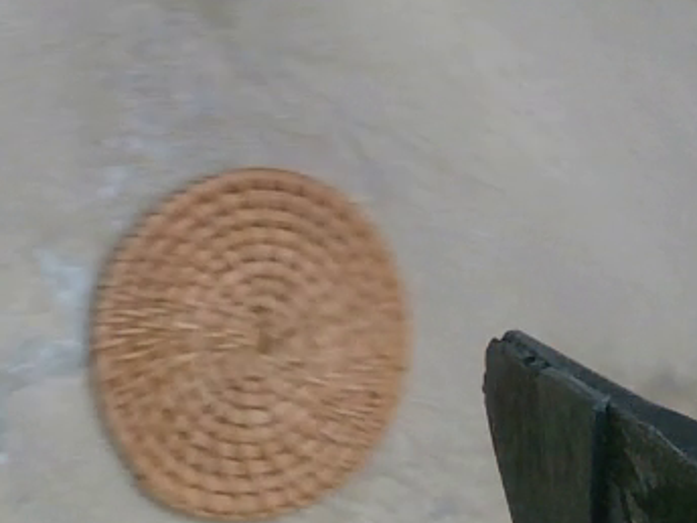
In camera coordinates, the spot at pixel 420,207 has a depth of 11.0 inches.
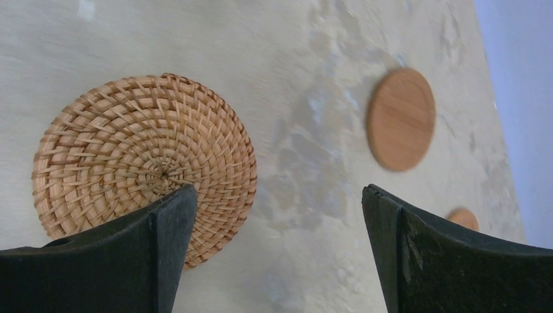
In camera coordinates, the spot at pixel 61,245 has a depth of 2.8 inches.
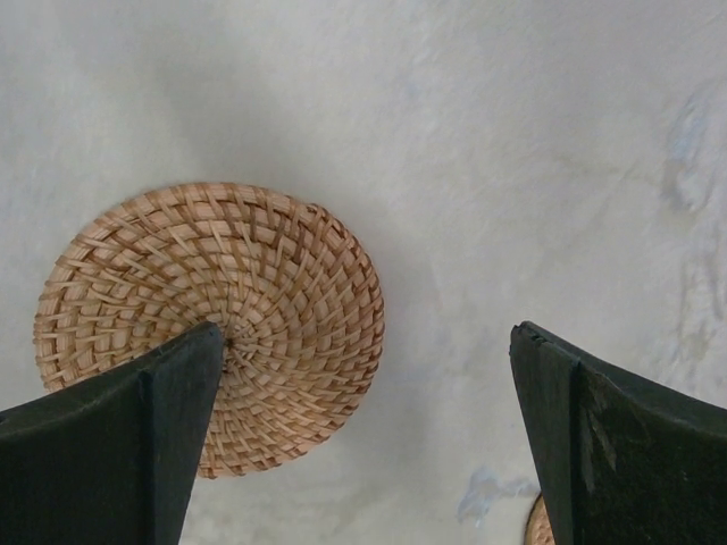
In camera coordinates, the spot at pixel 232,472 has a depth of 7.0 inches.
